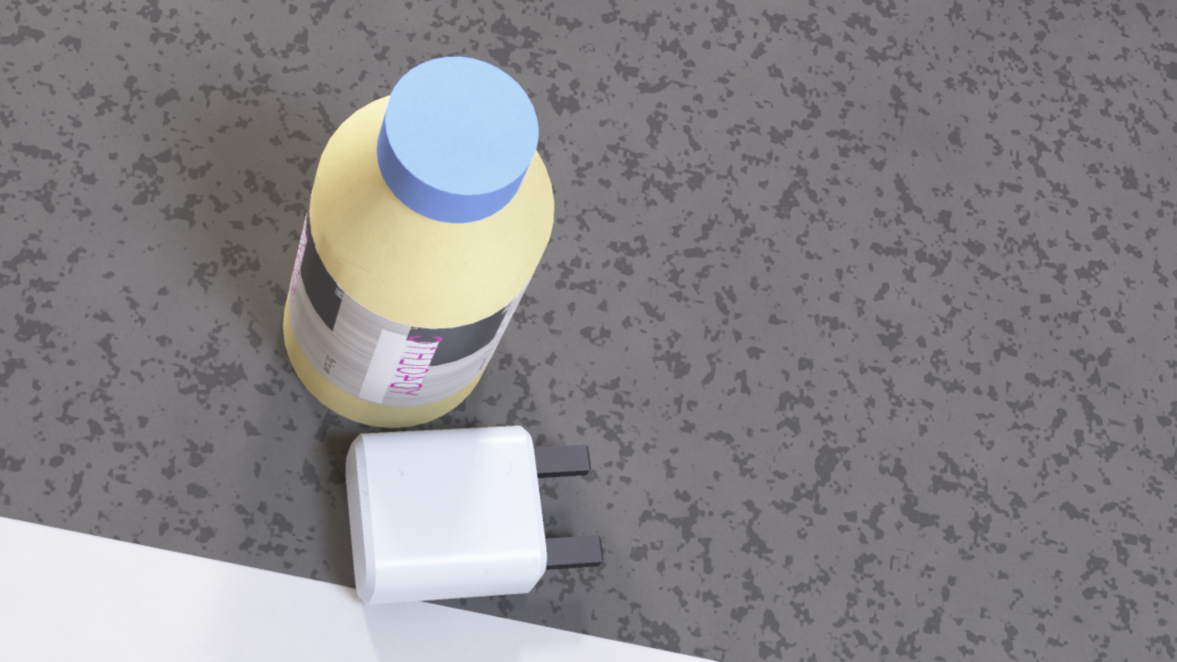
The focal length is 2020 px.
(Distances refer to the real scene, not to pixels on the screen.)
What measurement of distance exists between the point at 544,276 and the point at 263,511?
92 millimetres

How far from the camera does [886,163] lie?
535 millimetres

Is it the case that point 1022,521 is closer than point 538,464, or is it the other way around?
point 538,464

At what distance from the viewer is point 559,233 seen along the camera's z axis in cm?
50.6

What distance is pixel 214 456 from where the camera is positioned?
1.522 feet

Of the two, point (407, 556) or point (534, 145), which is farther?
point (407, 556)

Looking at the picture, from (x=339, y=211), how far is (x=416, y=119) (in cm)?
3.0

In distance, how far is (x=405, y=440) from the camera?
45.2 centimetres

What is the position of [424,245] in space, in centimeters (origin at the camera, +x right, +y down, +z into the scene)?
(-3.3, -1.7, 40.0)

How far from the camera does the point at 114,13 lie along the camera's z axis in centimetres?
50.0

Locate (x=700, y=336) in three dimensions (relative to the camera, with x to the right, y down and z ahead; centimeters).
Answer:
(2.8, 0.1, 50.4)

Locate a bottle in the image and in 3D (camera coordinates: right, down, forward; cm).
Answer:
(417, 244), at (-3.4, -1.7, 40.0)

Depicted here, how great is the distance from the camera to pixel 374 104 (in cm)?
42.1

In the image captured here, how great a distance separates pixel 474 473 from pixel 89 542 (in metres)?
0.087

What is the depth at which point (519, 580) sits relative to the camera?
1.480 feet

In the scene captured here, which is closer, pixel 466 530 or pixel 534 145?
pixel 534 145

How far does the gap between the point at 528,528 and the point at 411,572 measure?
2.8 cm

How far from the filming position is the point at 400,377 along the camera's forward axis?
0.445 metres
